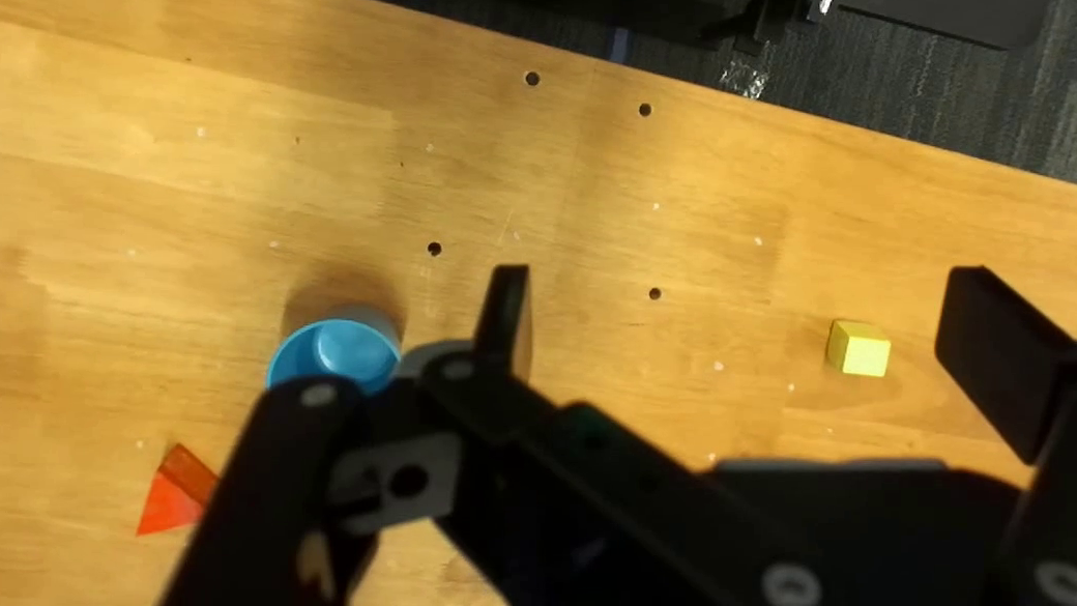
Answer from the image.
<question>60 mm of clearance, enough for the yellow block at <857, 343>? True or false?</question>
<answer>True</answer>
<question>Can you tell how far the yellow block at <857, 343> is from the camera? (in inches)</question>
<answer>22.4 in</answer>
